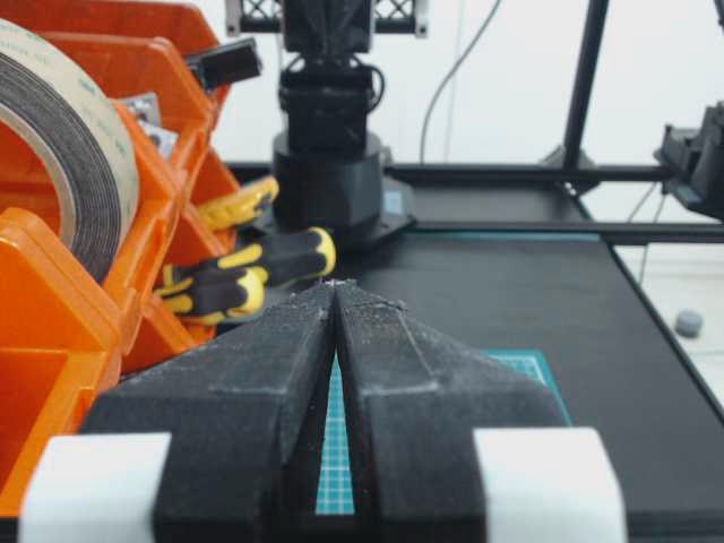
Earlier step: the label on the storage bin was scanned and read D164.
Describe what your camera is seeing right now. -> A gripper's two dark fingers reach over a black work table with a green cutting mat, beside orange bins holding tape and tools, with a dark robot-like stand behind.
If you stretched a string from pixel (289,220) straight to pixel (432,44), how long would it be (centimetres)? -> about 100.5 centimeters
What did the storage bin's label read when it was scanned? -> The storage bin's label read D164.
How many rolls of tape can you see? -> There is one roll of tape.
Tell me the distance between the camera and the screwdriver seen at (283,259). In centimetres, please. -> about 45.5 centimeters
Estimate how far pixel (345,96) lies from the screwdriver seen at (283,259) in the physical scene. In centimetres, please. -> about 23.9 centimeters
Which sits closer to the camera, pixel (714,225) or pixel (345,96), in this frame? -> pixel (345,96)
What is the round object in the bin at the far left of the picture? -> A roll of tape
